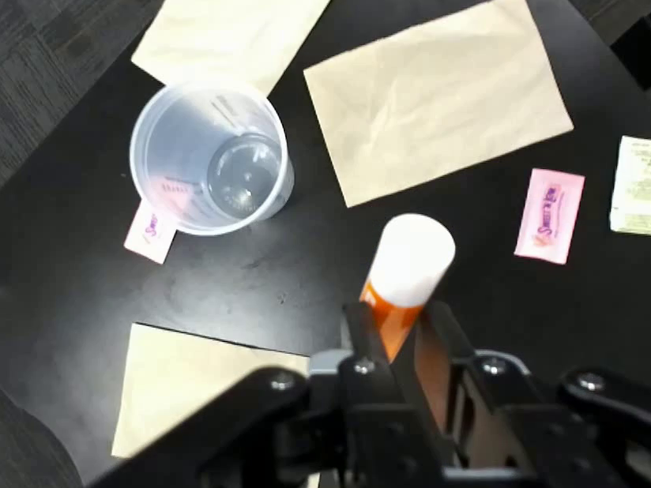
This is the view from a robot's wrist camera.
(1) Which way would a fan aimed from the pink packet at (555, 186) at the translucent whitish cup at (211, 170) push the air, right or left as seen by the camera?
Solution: left
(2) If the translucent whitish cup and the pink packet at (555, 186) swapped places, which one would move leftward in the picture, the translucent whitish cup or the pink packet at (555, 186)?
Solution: the pink packet
